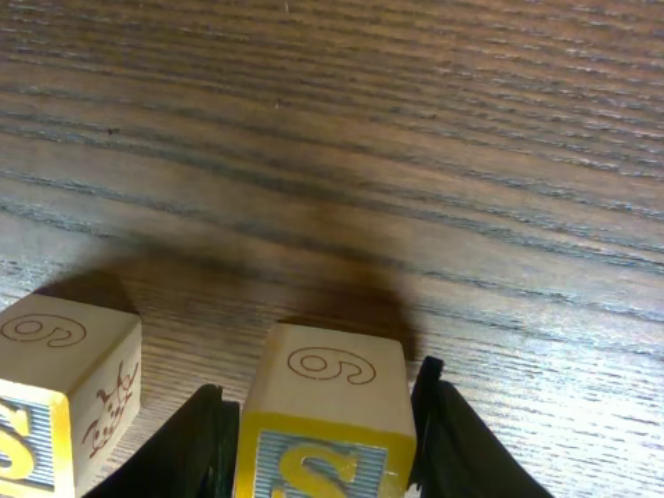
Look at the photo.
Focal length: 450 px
Is it pixel (x=154, y=393) or pixel (x=429, y=197) that's closer to the camera? -> pixel (x=429, y=197)
How much distance separates the camera from pixel (x=85, y=111)? -> 9 centimetres
Checking: how far is pixel (x=154, y=393) from pixel (x=80, y=358)? -> 3 centimetres
How far away from the viewer does pixel (x=570, y=357) sit? -> 10 centimetres
What distance is pixel (x=11, y=299) from the camera at? -> 11 centimetres
Tell me how far into the scene pixel (x=400, y=238) sits, measured from the camera. -> 10 centimetres
